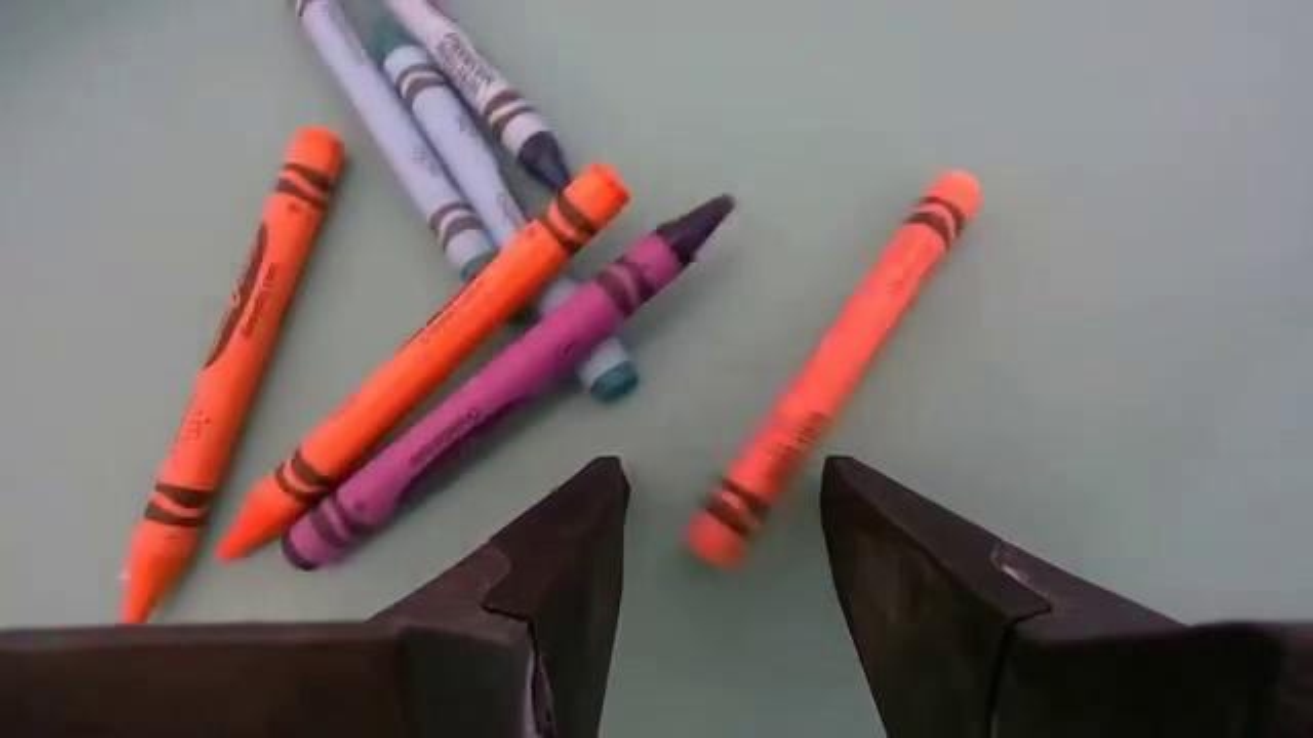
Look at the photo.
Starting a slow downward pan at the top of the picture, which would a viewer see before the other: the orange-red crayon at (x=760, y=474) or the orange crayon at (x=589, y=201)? the orange crayon
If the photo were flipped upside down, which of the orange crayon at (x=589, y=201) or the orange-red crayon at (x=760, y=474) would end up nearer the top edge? the orange-red crayon
